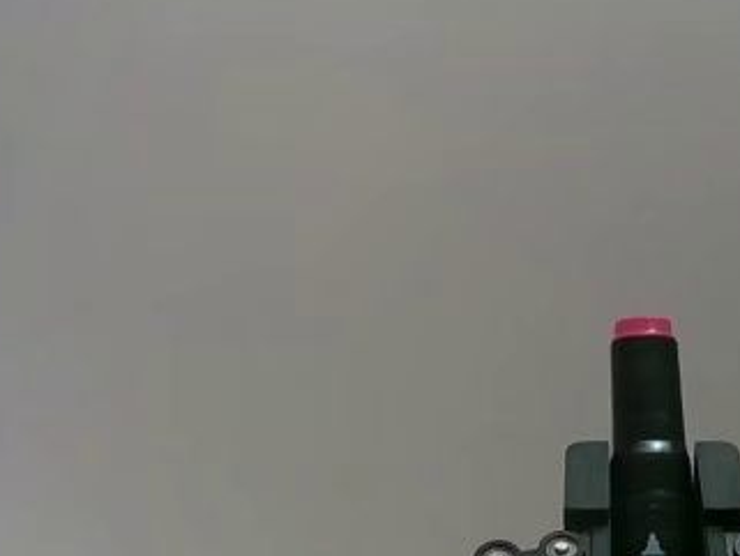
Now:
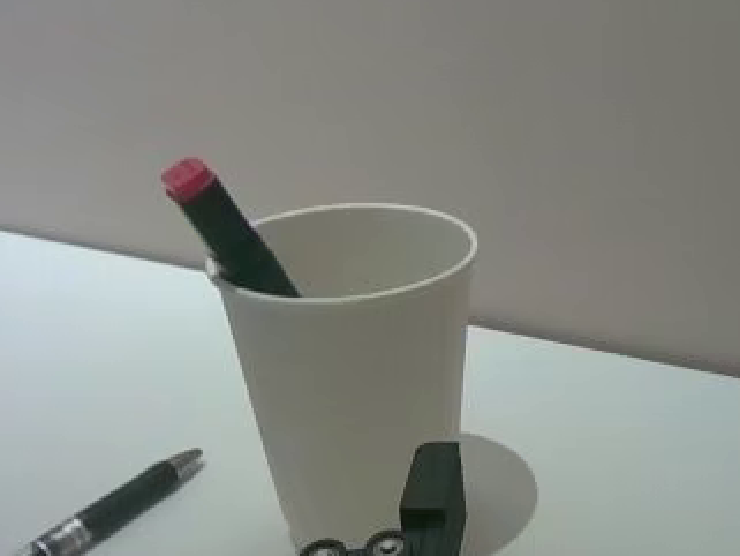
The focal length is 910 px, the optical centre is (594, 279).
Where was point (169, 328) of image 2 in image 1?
out of view
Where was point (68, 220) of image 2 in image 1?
out of view
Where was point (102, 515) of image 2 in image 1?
out of view
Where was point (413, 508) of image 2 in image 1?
on the gripper
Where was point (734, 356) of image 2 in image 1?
out of view
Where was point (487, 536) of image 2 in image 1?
out of view
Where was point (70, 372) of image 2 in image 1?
out of view
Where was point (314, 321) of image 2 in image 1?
out of view
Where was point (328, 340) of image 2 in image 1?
out of view
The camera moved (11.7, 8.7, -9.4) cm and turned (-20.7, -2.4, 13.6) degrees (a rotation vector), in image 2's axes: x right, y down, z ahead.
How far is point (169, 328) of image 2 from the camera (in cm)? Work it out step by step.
Same point in image 1: out of view, so can't triangulate
Depth ≈ 50.0 cm
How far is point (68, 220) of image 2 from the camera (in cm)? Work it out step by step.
Same point in image 1: out of view, so can't triangulate
Depth ≈ 59.9 cm
